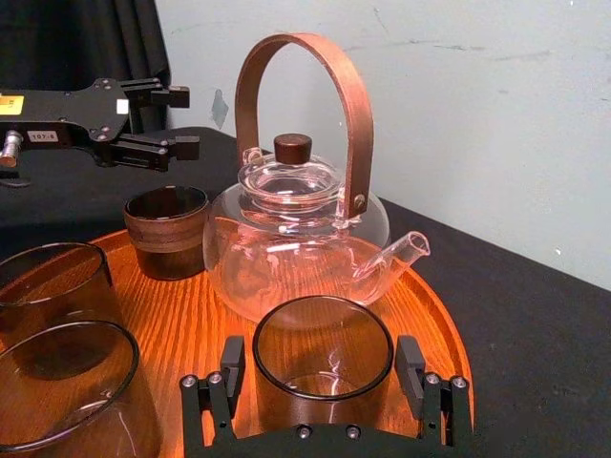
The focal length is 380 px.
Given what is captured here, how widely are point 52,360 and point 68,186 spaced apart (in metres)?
0.40

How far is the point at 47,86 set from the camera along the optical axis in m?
0.80

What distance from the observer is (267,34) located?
58.0 centimetres

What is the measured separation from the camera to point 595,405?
21.9 centimetres

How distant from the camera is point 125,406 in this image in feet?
0.51

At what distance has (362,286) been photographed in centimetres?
24.1

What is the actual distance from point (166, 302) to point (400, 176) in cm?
30.5

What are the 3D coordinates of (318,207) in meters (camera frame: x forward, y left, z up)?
(0.246, -0.007, 0.018)

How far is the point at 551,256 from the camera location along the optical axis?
0.35m

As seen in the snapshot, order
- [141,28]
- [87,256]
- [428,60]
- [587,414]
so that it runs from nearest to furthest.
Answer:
[587,414] < [87,256] < [428,60] < [141,28]

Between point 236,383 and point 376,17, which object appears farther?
point 376,17

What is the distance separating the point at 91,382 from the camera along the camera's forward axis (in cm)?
21.0

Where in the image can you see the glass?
(324, 356)

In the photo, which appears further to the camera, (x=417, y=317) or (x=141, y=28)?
(x=141, y=28)

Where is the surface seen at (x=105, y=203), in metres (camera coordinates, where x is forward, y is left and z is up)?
(0.464, 0.251, 0.039)

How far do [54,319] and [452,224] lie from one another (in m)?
0.38

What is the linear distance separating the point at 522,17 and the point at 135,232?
0.36 metres

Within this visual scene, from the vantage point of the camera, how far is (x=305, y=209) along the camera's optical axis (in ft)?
0.81
